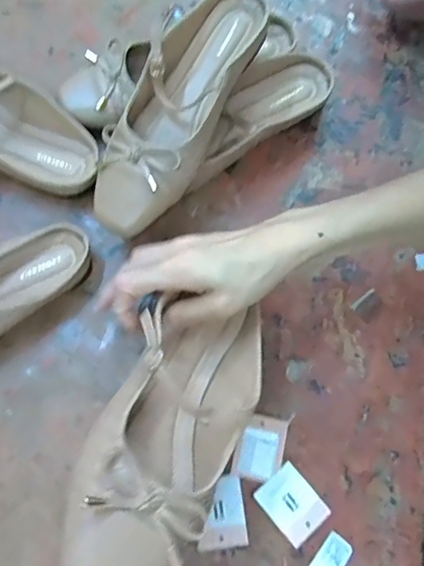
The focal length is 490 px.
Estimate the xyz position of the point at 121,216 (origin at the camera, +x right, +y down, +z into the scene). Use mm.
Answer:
(-74, -54, 403)

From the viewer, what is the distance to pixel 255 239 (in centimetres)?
35.1

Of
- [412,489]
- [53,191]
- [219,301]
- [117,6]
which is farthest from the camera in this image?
[117,6]

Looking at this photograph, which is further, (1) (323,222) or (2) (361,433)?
(2) (361,433)

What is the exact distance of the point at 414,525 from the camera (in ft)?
1.30

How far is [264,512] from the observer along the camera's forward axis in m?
0.40

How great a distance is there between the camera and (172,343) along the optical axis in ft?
1.23

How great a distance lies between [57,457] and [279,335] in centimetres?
21.0

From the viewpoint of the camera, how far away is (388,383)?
431 millimetres

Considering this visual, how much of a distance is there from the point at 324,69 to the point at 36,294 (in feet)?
1.15

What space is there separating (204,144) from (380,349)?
9.16 inches

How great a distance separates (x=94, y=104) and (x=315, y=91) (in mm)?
220

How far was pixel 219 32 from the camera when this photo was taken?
44.6 centimetres

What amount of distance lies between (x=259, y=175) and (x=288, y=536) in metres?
0.32

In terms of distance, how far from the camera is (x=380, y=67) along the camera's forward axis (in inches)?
20.57

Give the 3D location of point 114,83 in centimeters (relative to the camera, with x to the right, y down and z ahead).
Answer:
(-9.3, -19.0, 46.1)

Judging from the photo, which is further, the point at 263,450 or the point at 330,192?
the point at 330,192

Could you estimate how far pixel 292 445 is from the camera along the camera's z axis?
1.370 ft

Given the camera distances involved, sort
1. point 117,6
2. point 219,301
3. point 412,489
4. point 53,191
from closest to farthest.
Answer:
point 219,301
point 412,489
point 53,191
point 117,6

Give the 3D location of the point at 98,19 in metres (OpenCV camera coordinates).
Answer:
(-0.128, -0.297, 0.545)

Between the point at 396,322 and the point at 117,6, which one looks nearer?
the point at 396,322

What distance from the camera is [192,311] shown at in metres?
0.36

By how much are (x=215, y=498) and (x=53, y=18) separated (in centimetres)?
52.2
